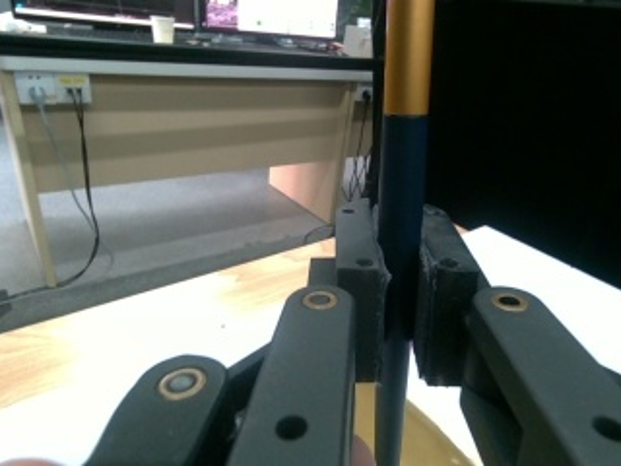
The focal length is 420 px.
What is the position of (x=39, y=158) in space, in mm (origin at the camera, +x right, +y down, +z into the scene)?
(-799, -222, 1314)

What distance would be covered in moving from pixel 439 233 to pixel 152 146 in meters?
1.523

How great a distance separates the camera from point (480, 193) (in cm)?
122.1

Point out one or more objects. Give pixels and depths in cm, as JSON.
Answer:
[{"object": "thin dark stick", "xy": [398, 224], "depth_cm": 8.7}]

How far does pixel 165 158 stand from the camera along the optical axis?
4.995ft

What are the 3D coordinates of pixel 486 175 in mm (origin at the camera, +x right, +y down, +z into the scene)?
(516, -168, 1194)

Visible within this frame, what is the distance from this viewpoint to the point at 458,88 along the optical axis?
1.213 meters

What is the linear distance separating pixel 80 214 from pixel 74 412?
192.0 centimetres

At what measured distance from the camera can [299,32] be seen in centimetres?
220.5

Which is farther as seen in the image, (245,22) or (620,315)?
(245,22)

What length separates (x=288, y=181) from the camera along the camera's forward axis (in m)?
2.323

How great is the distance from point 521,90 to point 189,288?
3.340 feet

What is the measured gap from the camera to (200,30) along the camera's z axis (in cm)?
210.9

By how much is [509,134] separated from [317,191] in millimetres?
1127

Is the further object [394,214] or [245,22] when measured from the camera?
[245,22]

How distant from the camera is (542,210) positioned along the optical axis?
3.526 feet

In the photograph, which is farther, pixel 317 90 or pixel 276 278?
pixel 317 90

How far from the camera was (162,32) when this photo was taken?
148.5cm
